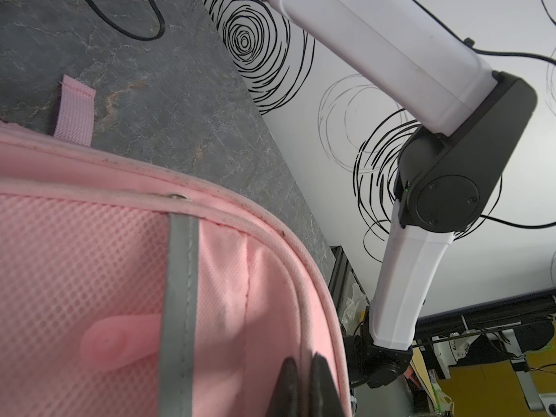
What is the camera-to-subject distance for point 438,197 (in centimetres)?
21.5

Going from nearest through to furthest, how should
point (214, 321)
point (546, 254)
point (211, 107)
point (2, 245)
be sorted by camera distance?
point (2, 245)
point (214, 321)
point (211, 107)
point (546, 254)

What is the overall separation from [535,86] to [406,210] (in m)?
0.48

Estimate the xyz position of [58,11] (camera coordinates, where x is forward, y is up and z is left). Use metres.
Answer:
(0.302, 0.186, 0.219)

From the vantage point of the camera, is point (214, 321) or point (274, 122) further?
point (274, 122)

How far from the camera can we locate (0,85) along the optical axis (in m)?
0.24

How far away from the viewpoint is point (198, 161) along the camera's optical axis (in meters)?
0.39

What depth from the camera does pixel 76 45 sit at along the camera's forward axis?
12.01 inches

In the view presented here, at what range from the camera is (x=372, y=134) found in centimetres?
59.8

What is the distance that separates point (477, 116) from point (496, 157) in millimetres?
33

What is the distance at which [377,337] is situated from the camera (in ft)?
1.15

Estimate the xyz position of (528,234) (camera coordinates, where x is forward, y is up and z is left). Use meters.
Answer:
(0.549, -0.054, -0.559)

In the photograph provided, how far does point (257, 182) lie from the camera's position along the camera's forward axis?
493mm

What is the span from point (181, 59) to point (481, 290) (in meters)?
0.79

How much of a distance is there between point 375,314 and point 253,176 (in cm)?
29.0

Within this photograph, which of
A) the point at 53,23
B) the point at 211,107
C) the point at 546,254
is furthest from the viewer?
the point at 546,254

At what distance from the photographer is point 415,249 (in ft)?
0.87

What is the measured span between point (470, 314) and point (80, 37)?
0.88 metres

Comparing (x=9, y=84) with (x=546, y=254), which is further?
(x=546, y=254)

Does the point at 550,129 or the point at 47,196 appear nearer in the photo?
the point at 47,196

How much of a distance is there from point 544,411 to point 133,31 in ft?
3.63

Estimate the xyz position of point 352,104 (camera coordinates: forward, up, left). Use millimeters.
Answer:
(592, 216, -166)

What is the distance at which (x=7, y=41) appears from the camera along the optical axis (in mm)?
254
